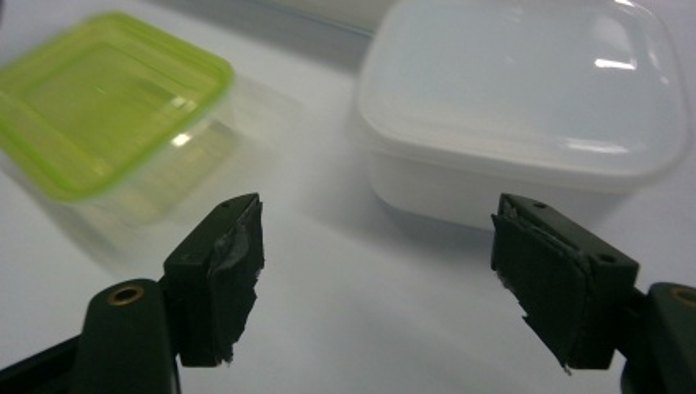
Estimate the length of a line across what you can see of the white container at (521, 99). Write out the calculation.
True size ≈ 12.1 cm
Edge pixels: (355, 114), (685, 114)
Apparent size = 685 - 355 = 330 px
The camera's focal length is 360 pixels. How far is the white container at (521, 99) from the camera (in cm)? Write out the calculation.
Depth = focal length × true size / apparent size = 360 × 12.1 / 330 = 13.2 cm
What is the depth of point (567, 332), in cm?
6.8
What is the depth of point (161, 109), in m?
0.195
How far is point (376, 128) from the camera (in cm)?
14.1
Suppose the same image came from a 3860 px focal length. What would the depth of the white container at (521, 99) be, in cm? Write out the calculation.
Depth = focal length × true size / apparent size = 3860 × 12.1 / 330 = 141.5 cm
